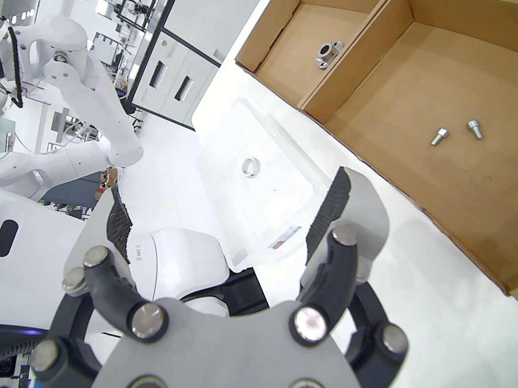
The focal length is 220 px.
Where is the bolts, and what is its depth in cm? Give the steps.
Location: (439, 137)
Endpoints: (431, 144), (446, 129)
Size in the image = √((446 - 431)² + (144 - 129)²) = 21 px
True size ≈ 2.4 cm
Depth = focal length · true size / size in the image = 220 · 2.4 / 21 = 25.1 cm
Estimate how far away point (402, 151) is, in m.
0.274
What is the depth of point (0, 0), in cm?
421.0
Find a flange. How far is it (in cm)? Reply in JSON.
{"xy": [327, 54], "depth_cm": 39.1}
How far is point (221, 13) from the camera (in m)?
0.886
